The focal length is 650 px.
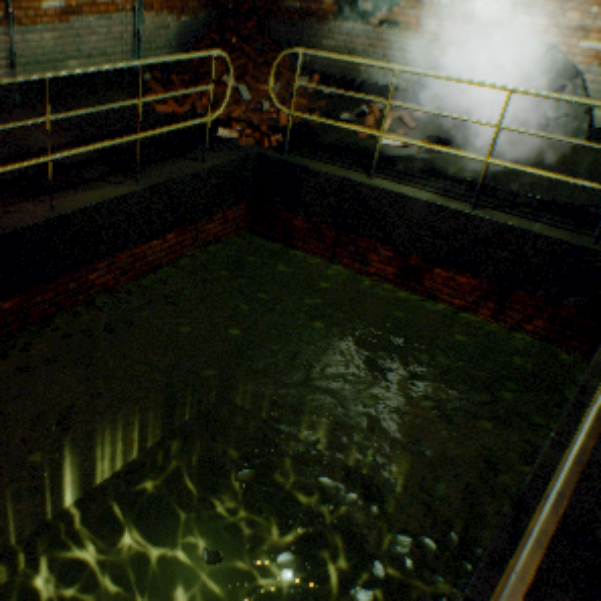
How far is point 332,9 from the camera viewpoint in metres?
10.2

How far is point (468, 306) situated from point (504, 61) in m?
3.31

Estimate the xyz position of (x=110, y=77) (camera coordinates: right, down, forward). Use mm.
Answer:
(-2755, -3173, 9080)

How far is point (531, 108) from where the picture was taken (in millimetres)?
9439

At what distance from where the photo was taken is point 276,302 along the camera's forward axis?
9.74 meters

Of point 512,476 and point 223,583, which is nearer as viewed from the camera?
point 512,476

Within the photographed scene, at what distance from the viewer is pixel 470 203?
8158 mm

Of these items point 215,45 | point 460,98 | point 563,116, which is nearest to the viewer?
point 563,116

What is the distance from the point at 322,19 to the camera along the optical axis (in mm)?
10370

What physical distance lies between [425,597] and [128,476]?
426 centimetres

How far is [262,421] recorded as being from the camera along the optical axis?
34.7ft

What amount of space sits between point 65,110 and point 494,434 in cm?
690

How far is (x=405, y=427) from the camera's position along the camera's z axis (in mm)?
9349

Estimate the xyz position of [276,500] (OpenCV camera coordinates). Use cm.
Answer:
(-42, 307, 983)

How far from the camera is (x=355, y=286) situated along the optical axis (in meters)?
8.99

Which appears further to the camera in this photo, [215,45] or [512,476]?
[215,45]

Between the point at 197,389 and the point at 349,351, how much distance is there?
2530 mm

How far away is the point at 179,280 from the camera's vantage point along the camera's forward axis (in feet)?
28.3

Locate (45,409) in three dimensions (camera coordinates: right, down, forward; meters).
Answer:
(-3.00, 1.29, 7.13)

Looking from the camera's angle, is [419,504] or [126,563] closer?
[126,563]

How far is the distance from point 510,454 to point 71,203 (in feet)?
20.2

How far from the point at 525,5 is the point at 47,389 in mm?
7590

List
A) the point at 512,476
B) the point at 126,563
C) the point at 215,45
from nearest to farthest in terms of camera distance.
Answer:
the point at 512,476, the point at 126,563, the point at 215,45
